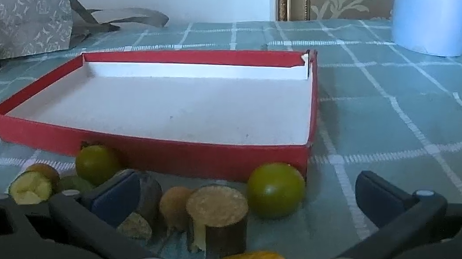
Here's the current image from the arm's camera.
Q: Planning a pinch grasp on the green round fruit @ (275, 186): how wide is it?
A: about 0.035 m
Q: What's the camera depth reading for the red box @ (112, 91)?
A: about 0.379 m
